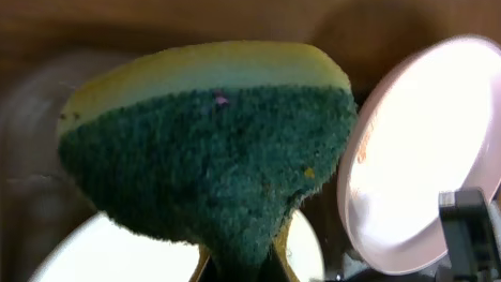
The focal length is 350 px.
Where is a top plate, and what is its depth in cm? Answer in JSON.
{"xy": [433, 139], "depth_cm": 29.3}
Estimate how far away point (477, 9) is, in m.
0.307
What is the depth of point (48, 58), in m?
0.168
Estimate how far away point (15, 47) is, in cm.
16.2
